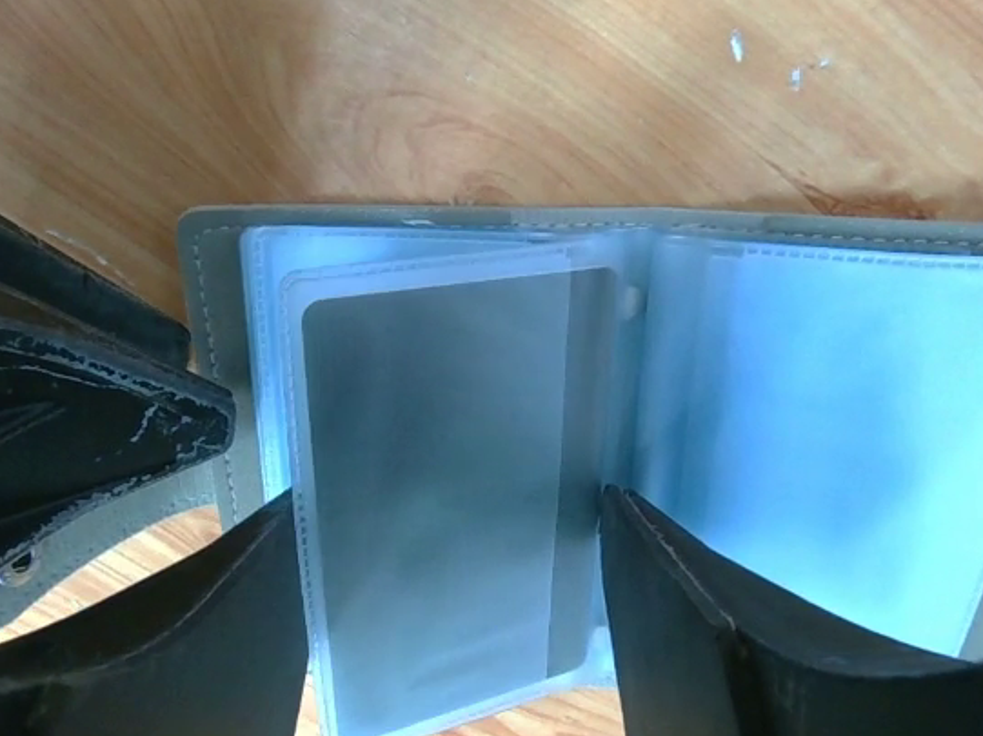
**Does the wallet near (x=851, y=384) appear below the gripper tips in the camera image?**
no

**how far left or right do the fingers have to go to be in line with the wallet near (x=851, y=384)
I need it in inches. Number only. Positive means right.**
2.7

